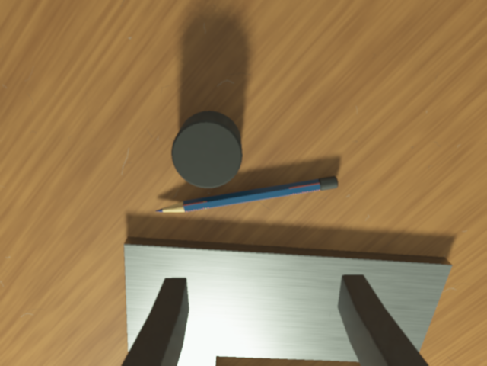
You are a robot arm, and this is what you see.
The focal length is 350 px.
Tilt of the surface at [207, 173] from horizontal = 0°
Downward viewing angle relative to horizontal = 68°
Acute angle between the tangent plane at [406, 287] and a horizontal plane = 0°
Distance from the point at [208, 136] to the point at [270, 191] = 2 inches
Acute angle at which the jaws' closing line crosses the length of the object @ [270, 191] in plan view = 9°
